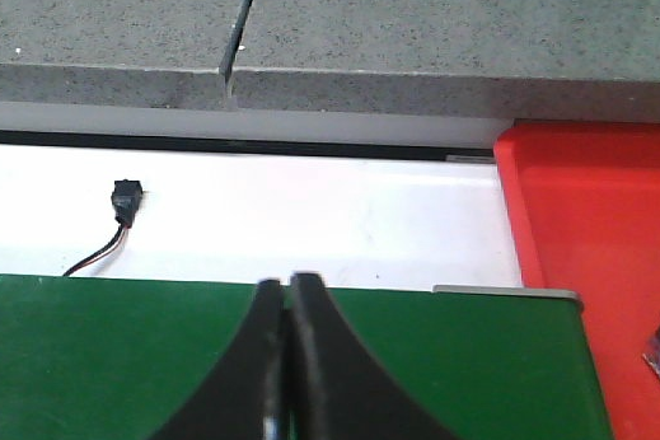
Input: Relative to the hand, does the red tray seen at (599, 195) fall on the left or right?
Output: right
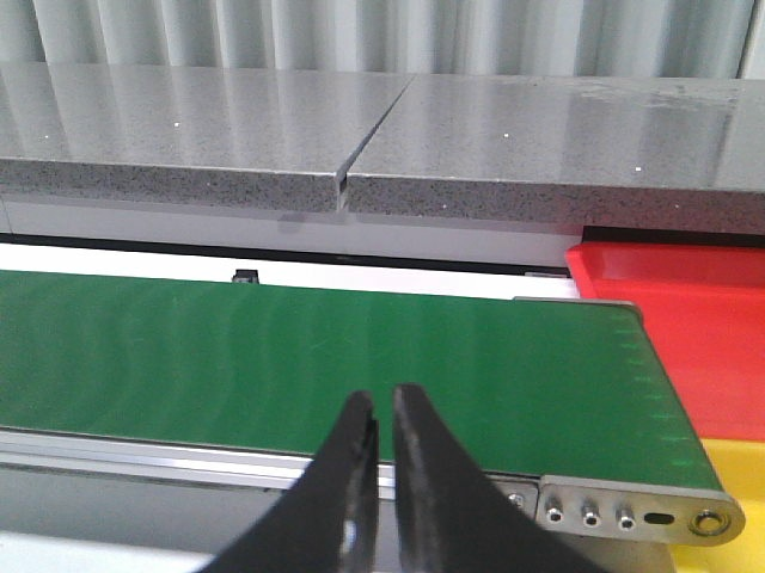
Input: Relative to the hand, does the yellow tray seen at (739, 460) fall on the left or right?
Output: right
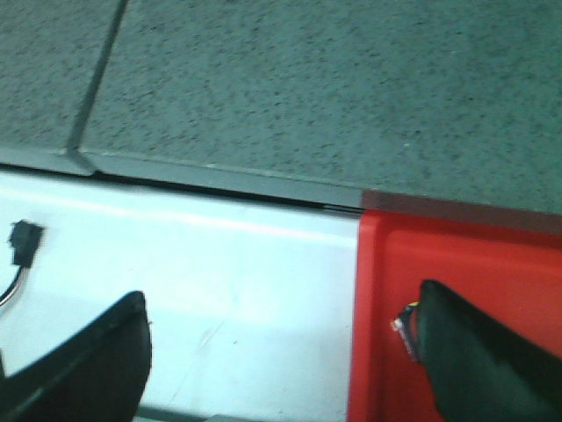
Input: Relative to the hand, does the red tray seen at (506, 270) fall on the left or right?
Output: right
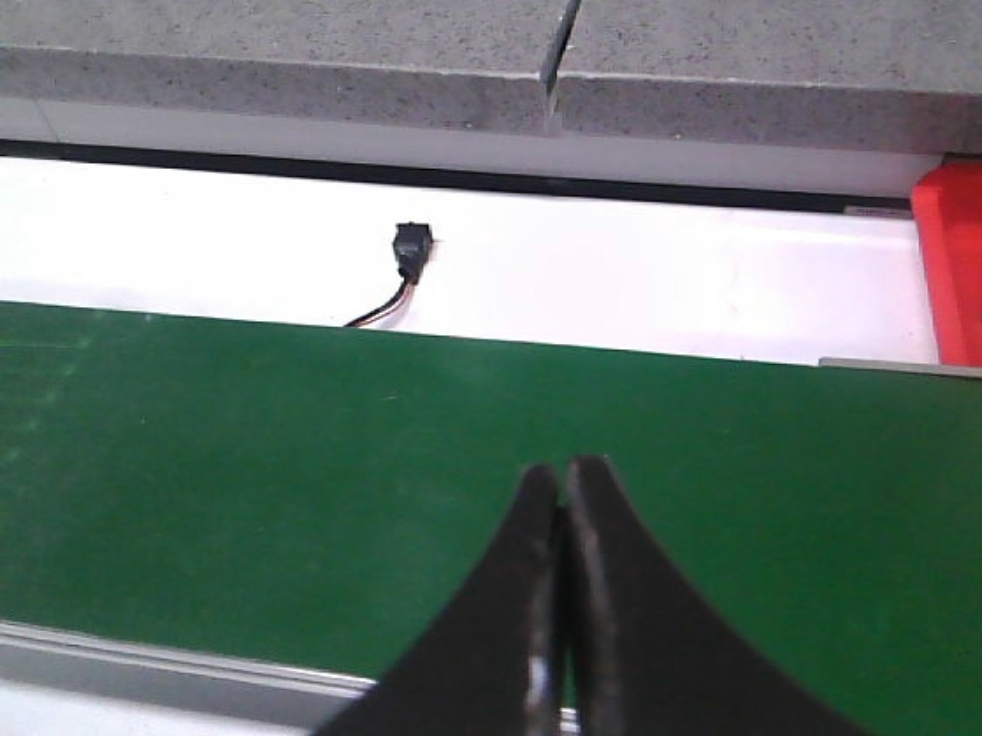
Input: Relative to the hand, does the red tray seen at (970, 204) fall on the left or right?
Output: right
